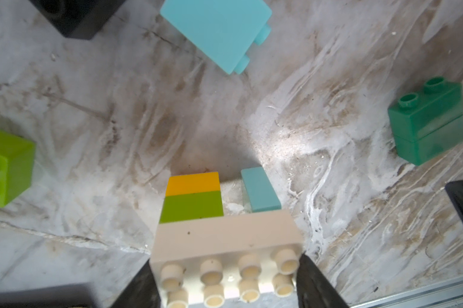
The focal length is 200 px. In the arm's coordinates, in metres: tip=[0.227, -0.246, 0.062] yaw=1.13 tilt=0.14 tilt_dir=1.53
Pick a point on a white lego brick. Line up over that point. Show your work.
White lego brick: at (225, 239)
Spot straight below the gripper: (229, 266)
Error right in the picture: about -0.001 m
Error up in the picture: about 0.017 m
Picture right, in the arm's axes = (cos(yaw), sin(yaw)) = (cos(1.13), sin(1.13)) = (0.427, 0.904)
Picture up, in the arm's axes = (-sin(yaw), cos(yaw)) = (-0.904, 0.427)
Move = error right * picture right + error up * picture up = -0.001 * (0.427, 0.904) + 0.017 * (-0.904, 0.427) = (-0.016, 0.006) m
New position = tip + move = (0.227, -0.246) + (-0.016, 0.006) = (0.211, -0.240) m
Length of the move = sqrt((-0.016)^2 + 0.006^2) = 0.017 m
Lined up already (within 0.02 m)? 0.017 < 0.02, so yes
